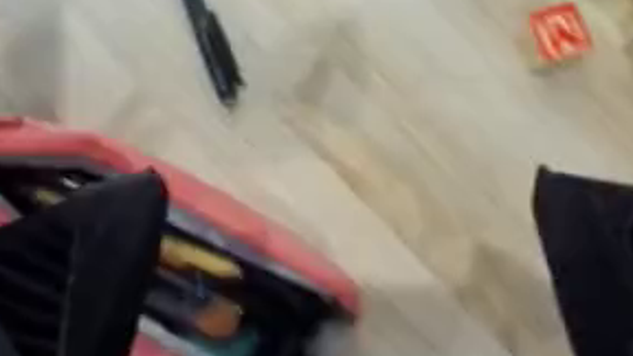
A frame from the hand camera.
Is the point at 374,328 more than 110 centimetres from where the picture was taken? No.
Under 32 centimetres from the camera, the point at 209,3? No.
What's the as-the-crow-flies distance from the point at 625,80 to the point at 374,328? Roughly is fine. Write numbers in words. Twenty-one centimetres.
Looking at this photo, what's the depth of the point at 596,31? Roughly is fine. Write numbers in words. Forty-nine centimetres.
